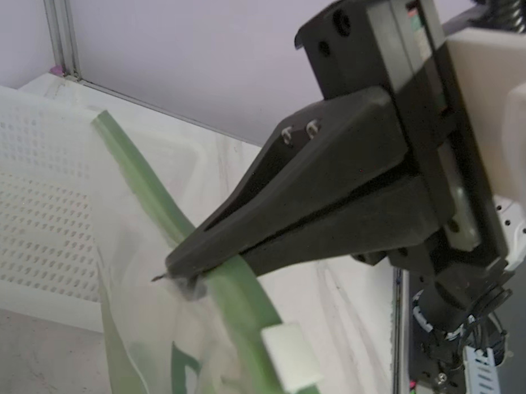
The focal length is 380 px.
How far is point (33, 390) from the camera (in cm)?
37.4
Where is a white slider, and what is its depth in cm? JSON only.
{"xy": [289, 356], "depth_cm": 8.4}
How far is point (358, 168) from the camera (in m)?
0.115
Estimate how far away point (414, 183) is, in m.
0.119
